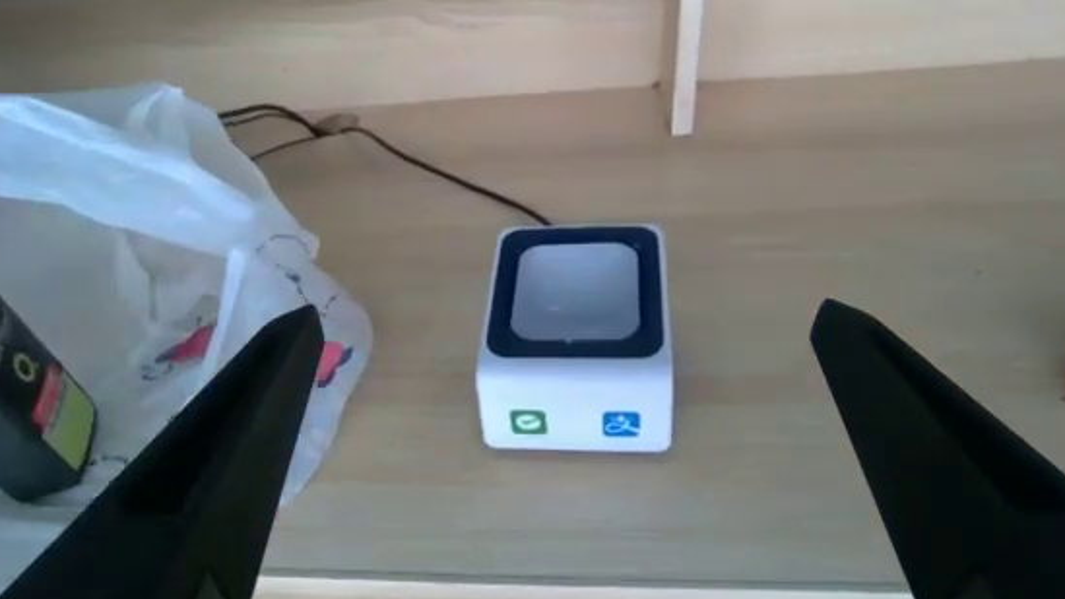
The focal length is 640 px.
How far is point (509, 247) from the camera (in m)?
0.348
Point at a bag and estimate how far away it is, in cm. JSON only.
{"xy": [121, 175], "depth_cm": 37.8}
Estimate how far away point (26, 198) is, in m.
0.385
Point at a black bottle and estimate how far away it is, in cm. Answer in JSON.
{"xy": [4, 388], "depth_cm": 30.9}
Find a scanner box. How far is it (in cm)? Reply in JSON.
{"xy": [577, 359], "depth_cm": 29.9}
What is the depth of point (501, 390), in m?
0.304
